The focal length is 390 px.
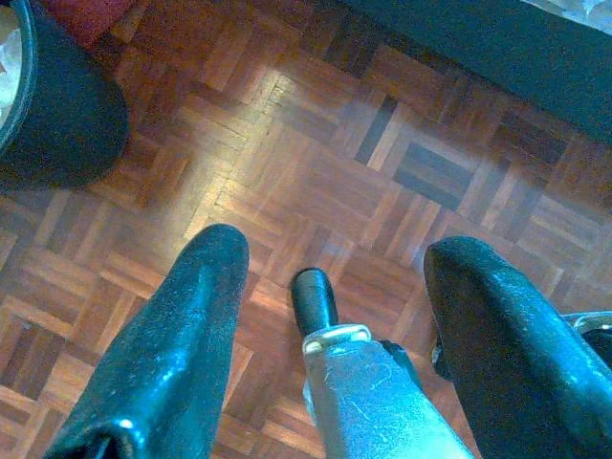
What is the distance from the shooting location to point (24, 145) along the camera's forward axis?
1.269 ft

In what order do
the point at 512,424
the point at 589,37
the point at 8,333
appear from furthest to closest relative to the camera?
the point at 8,333
the point at 589,37
the point at 512,424

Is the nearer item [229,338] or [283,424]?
[229,338]

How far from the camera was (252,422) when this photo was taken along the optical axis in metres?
0.661

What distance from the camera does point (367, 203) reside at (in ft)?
2.154

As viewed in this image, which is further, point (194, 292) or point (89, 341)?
point (89, 341)

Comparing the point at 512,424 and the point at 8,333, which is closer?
the point at 512,424

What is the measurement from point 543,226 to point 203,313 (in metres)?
0.749

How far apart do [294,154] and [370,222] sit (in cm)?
17.3

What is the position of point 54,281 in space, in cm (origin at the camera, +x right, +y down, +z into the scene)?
(-42.2, 8.5, 63.5)

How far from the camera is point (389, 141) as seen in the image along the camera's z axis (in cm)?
65.6

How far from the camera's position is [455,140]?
2.169 ft

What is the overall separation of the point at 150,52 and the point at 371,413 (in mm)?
659

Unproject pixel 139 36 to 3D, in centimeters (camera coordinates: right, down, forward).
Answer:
(-27.9, -32.0, 63.0)

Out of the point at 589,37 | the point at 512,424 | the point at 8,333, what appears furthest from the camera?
the point at 8,333

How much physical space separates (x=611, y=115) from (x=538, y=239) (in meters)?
0.221

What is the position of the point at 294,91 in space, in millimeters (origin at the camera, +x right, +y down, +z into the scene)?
(-24, -233, 645)

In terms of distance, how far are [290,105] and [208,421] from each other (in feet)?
2.059

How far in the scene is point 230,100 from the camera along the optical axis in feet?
2.104

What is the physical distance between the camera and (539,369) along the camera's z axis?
0.058m

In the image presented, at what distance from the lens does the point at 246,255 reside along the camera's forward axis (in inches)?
4.04

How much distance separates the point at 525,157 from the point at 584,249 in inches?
7.77

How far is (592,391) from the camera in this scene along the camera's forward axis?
2.10 inches
